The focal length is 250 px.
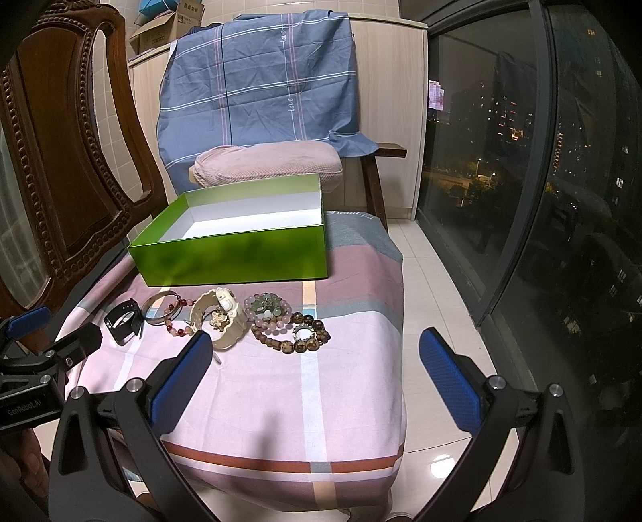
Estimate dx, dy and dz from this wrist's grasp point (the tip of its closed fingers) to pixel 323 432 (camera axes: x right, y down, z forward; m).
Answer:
(0.004, 0.094, 0.028)

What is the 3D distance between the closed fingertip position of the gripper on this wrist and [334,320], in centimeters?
12.5

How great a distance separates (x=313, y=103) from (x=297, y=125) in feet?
0.417

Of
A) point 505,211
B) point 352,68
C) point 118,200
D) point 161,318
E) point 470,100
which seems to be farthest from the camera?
point 352,68

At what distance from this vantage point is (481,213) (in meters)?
0.737

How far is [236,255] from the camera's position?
0.281 metres

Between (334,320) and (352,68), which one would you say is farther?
(352,68)

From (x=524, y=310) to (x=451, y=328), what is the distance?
28.3 cm

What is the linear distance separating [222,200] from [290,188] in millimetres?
136

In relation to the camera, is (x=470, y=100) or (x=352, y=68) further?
(x=352, y=68)

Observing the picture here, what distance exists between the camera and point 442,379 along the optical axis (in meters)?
0.082

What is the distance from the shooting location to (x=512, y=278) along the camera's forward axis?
0.552 m

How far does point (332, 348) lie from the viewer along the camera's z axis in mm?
222

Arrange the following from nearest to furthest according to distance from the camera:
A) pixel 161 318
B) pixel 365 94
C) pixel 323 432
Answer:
pixel 323 432, pixel 161 318, pixel 365 94

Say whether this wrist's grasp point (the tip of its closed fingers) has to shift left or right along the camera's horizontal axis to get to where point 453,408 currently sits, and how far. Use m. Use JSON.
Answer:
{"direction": "right", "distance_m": 0.049}

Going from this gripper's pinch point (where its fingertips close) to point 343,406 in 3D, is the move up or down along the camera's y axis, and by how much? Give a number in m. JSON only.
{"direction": "down", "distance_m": 0.080}

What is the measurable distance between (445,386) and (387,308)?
0.189 metres

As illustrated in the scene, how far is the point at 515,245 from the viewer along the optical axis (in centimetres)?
51.6

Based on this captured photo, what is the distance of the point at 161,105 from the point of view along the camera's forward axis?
0.816 meters

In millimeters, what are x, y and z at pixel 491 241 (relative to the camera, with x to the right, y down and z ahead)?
(586, -69, 680)

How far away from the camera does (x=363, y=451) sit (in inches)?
5.56

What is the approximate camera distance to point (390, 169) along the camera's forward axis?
3.807 ft

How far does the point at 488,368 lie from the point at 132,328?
0.872 meters

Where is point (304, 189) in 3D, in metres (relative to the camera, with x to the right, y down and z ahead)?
(-0.023, -0.131, 0.439)

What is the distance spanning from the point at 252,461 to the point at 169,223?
1.289ft

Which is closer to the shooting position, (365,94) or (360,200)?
(365,94)

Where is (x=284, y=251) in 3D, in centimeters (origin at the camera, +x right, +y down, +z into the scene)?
(-3.6, -1.2, 27.9)
